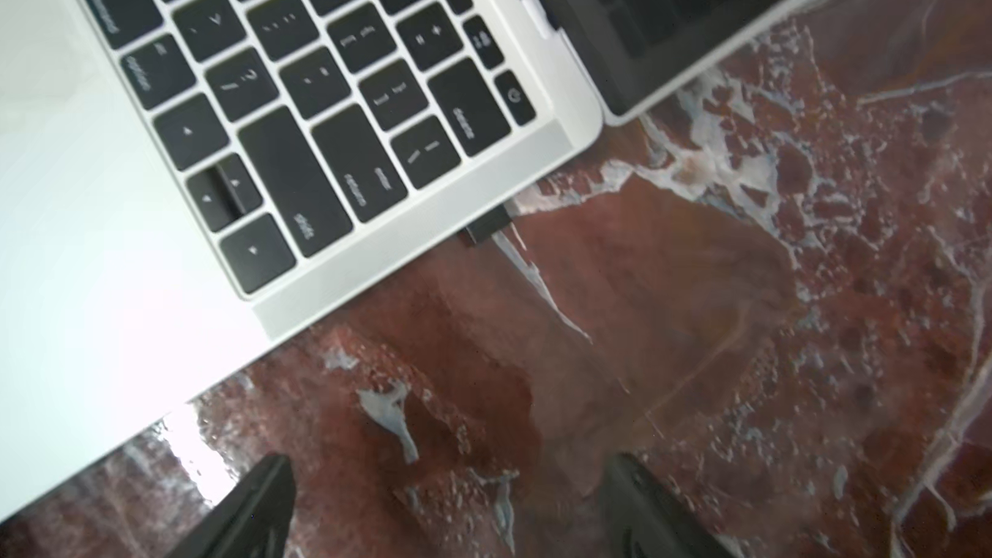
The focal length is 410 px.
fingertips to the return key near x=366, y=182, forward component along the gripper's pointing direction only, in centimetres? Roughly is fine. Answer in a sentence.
The forward distance from the fingertips along the tool axis to the return key near x=366, y=182 is 5 cm.
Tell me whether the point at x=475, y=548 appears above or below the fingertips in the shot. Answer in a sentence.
In the shot, the point at x=475, y=548 is below the fingertips.
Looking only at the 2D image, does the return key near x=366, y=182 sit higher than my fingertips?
Yes.
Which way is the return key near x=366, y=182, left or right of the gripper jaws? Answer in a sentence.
For alignment with the return key near x=366, y=182, the direction of travel is left.
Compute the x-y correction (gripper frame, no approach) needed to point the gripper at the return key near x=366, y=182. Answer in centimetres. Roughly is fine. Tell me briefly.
The gripper should go 3 cm left and 5 cm up.
